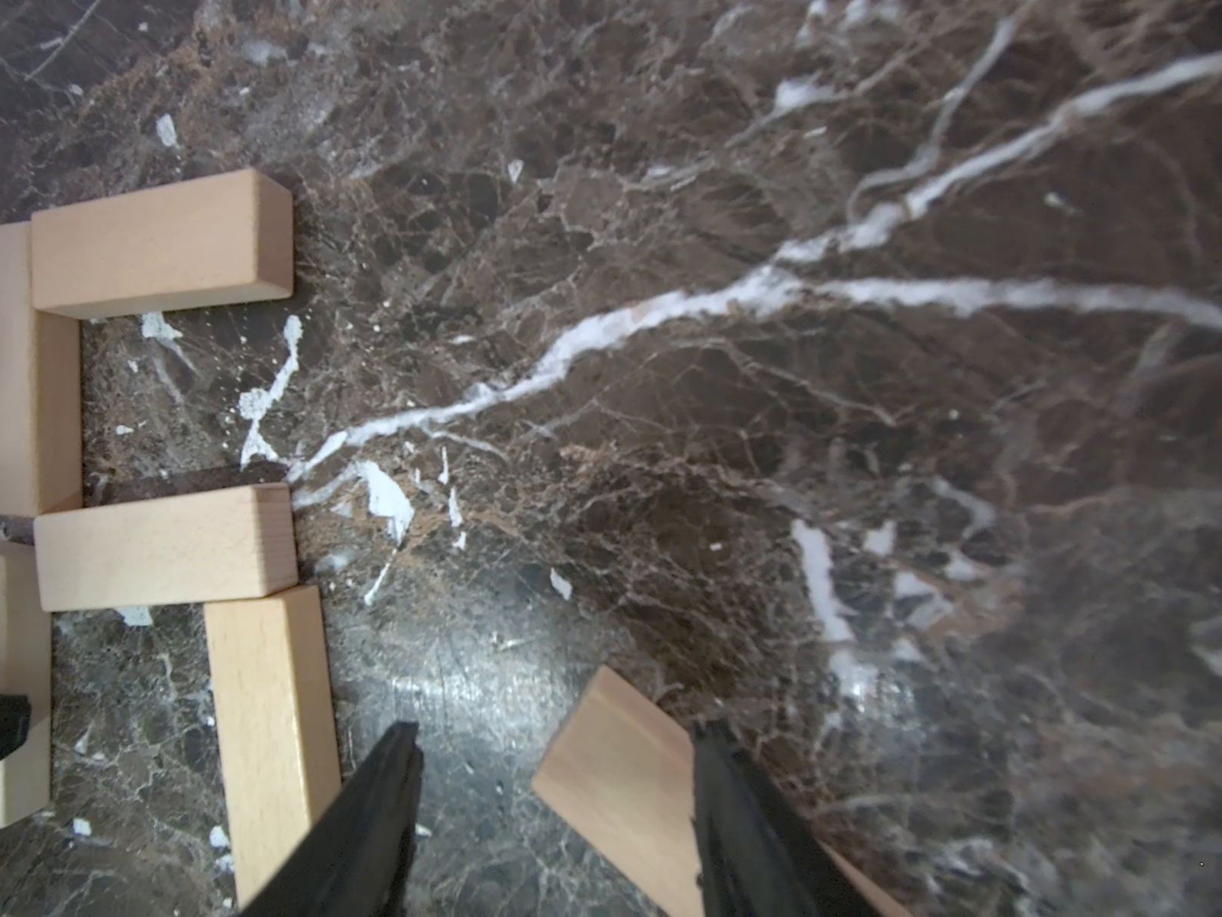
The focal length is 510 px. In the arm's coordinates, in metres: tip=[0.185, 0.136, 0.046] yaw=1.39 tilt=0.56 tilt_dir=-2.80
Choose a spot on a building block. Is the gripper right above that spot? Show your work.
Building block: at (26, 345)
Spot straight below the gripper: (586, 698)
Error right in the image ≈ -0.183 m
Error up in the image ≈ 0.084 m
Image right, in the arm's axes = (cos(yaw), sin(yaw)) = (cos(1.39), sin(1.39)) = (0.180, 0.984)
Image up, in the arm's axes = (-sin(yaw), cos(yaw)) = (-0.984, 0.180)
Move = error right × image right + error up × image up = -0.183 × (0.180, 0.984) + 0.084 × (-0.984, 0.180) = (-0.116, -0.165) m
New position = tip + move = (0.185, 0.136) + (-0.116, -0.165) = (0.069, -0.029) m
Distance to move = √((-0.116)² + (-0.165)²) = 0.202 m
Lined up (within 0.02 m)? 0.202 ≥ 0.02, so no
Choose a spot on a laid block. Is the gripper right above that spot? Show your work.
Laid block: at (189, 243)
Spot straight below the gripper: (586, 698)
Error right in the image ≈ -0.113 m
Error up in the image ≈ 0.107 m
Image right, in the arm's axes = (cos(yaw), sin(yaw)) = (cos(1.39), sin(1.39)) = (0.180, 0.984)
Image up, in the arm's axes = (-sin(yaw), cos(yaw)) = (-0.984, 0.180)
Move = error right × image right + error up × image up = -0.113 × (0.180, 0.984) + 0.107 × (-0.984, 0.180) = (-0.126, -0.092) m
New position = tip + move = (0.185, 0.136) + (-0.126, -0.092) = (0.059, 0.044) m
Distance to move = √((-0.126)² + (-0.092)²) = 0.156 m
Lined up (within 0.02 m)? 0.156 ≥ 0.02, so no
